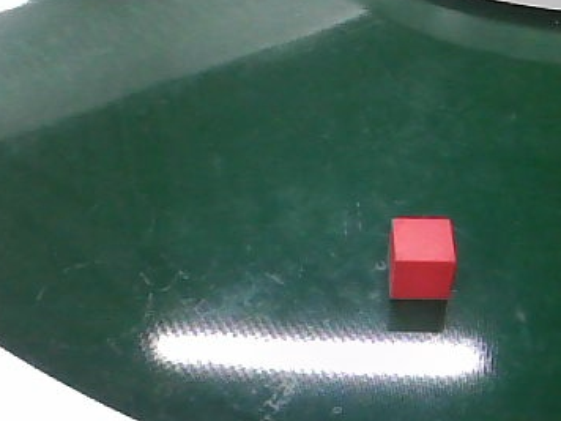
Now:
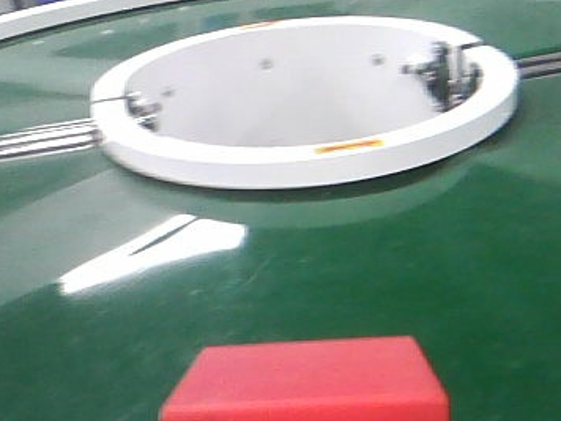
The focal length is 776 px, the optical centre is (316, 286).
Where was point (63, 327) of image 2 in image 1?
[209, 138]
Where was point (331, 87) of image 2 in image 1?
out of view
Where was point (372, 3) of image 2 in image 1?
out of view
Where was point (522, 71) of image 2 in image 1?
out of view
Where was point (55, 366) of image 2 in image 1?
[192, 192]
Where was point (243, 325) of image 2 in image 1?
[416, 195]
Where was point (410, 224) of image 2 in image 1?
out of view
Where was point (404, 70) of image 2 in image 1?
out of view
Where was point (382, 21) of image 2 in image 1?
out of view
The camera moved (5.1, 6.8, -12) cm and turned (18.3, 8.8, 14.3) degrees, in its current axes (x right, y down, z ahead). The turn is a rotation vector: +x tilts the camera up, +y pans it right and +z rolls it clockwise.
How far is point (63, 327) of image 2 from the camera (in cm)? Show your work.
In image 1: (209, 138)
Lens distortion: small
Without the rotation = (209, 138) rotated by (-18.3, -8.8, -14.3) degrees = (82, 433)
Disparity in y = 433 - 327 = 106 px
Pixels from centre = 433 - 286 = 147 px
Depth = (focal length * move down - pixels from centre * move ahead) / disparity = (776 * 6.8 - 147 * (-12)) / 106 = (5276.8 - (-1764)) / 106 = 7040.8 / 106 = 66.4 cm
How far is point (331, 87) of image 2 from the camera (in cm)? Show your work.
In image 1: out of view, so can't triangulate
Depth: about 138.7 cm
